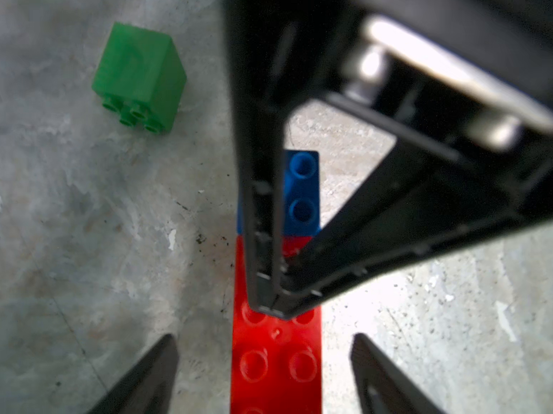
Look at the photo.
the long red studded plastic brick at pixel (276,364) distance (gripper tips) ... 1 cm
